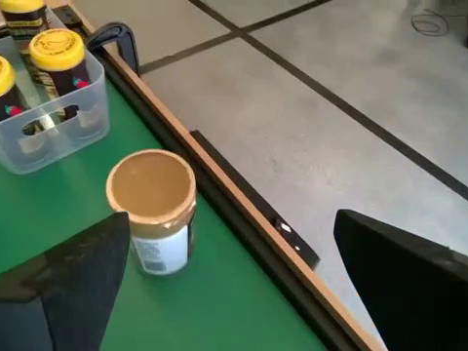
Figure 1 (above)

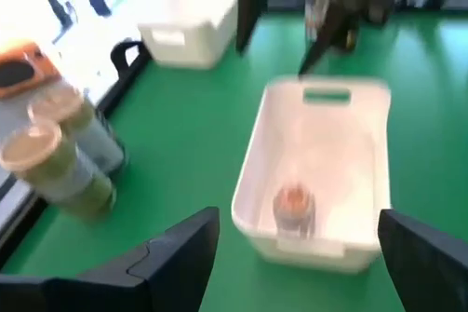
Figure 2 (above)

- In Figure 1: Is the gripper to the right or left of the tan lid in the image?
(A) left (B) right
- (B)
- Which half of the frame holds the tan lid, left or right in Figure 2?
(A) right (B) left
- (B)
